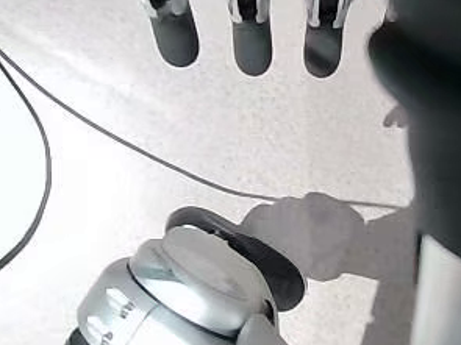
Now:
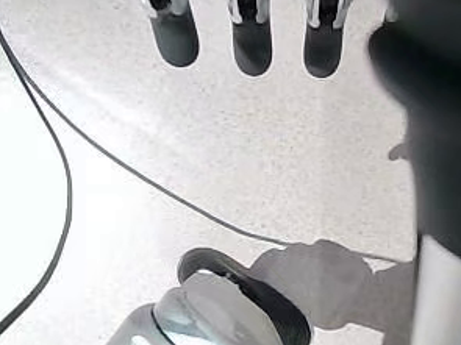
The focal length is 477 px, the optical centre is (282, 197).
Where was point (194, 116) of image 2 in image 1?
[169, 71]
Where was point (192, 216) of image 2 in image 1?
[175, 176]
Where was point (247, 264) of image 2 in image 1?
[236, 221]
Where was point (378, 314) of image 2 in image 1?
[372, 262]
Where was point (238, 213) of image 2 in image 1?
[222, 170]
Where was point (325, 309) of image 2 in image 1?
[317, 260]
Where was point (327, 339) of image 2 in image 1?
[321, 290]
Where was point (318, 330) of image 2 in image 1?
[311, 281]
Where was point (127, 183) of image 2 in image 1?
[104, 145]
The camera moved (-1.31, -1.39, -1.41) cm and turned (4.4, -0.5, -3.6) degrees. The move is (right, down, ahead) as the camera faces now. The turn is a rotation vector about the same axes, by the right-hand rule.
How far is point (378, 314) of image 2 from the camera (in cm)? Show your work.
Same point in image 1: (372, 262)
Lens distortion: small
Without the rotation = (372, 262) rotated by (-4.4, 0.5, 3.6) degrees = (372, 306)
Shift in y = 306 - 314 = -8 px, too small to triangulate
Depth by eye ≈ 65.5 cm
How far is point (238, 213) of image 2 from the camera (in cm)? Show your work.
Same point in image 1: (222, 170)
Lens distortion: small
Without the rotation = (222, 170) rotated by (-4.4, 0.5, 3.6) degrees = (227, 203)
Shift in x = 227 - 238 = -11 px
Pixels from centre = 227 - 282 = -55 px
Depth = (focal length × move right - pixels from centre × move ahead) / shift = (477 × (-1.31) - (-55) × (-1.41)) / (-11) = (-624.87 - 77.55) / (-11) = -702.42 / (-11) = 63.9 cm
